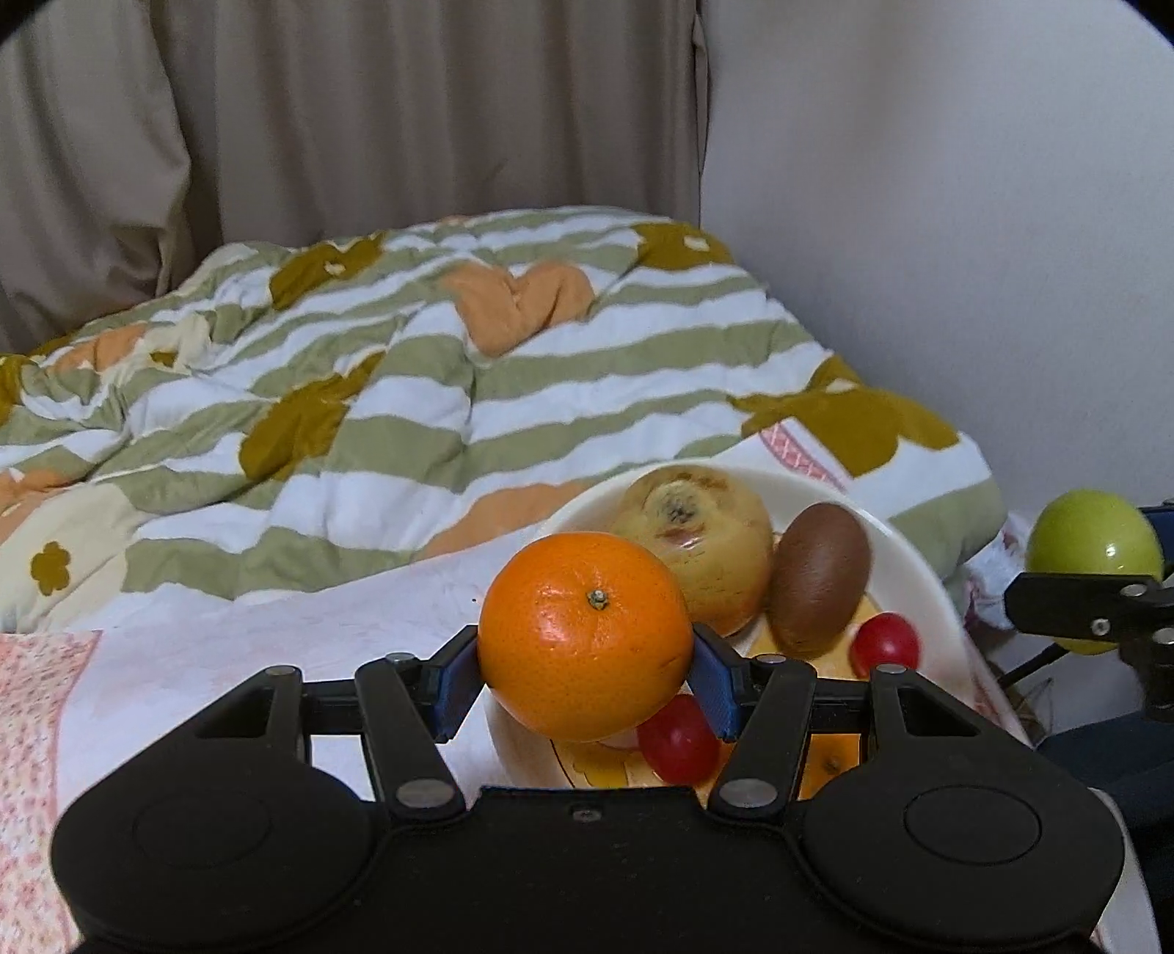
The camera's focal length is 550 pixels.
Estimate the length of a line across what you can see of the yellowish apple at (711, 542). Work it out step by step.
True size ≈ 6.7 cm
Edge pixels: (647, 475), (763, 598)
Apparent size = sqrt((763 - 647)^2 + (598 - 475)^2) = 169 px
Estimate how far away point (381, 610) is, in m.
0.249
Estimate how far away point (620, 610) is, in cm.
12.7
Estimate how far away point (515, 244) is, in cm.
90.9
